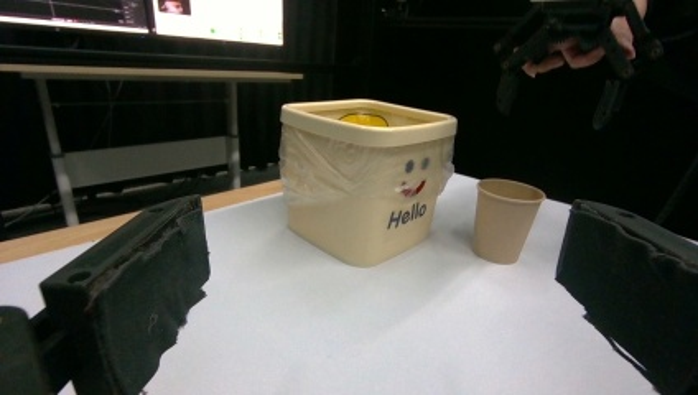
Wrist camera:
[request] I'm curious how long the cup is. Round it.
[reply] around 10 cm
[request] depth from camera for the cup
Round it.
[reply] Approximately 38 cm.
